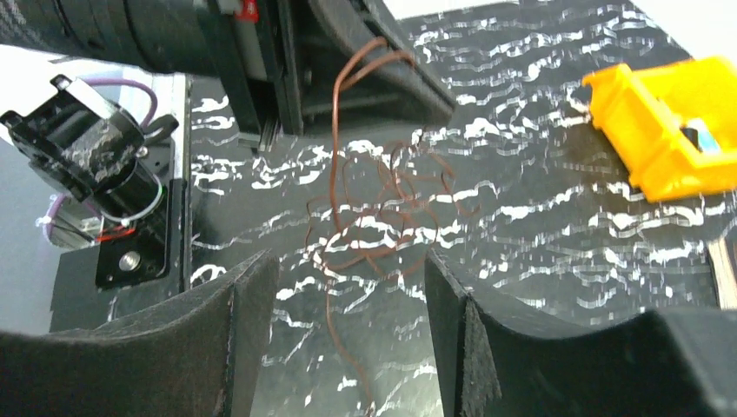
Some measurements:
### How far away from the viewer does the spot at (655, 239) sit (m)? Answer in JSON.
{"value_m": 0.38}

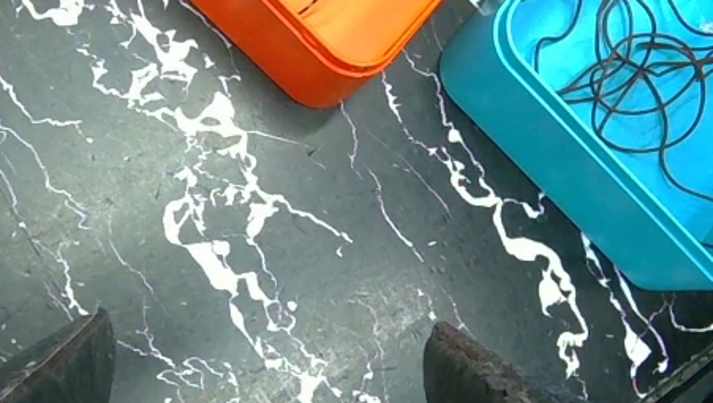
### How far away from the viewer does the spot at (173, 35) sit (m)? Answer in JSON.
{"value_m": 0.32}

